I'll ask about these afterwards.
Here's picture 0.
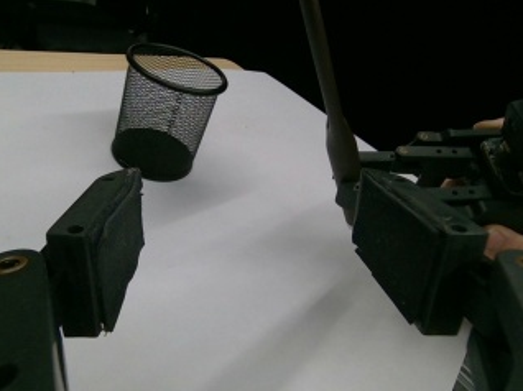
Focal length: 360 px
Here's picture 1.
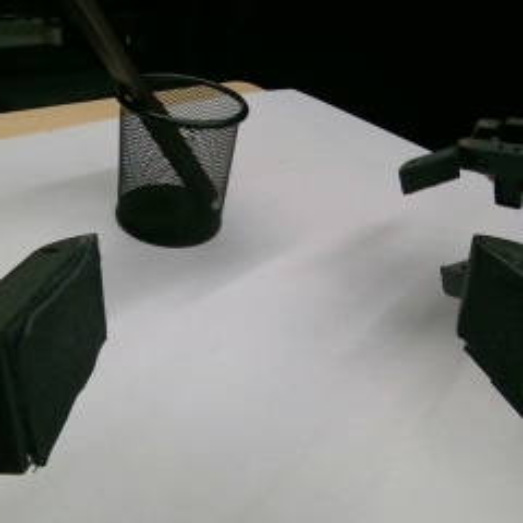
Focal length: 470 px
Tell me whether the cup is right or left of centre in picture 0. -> Left.
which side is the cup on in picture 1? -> Left.
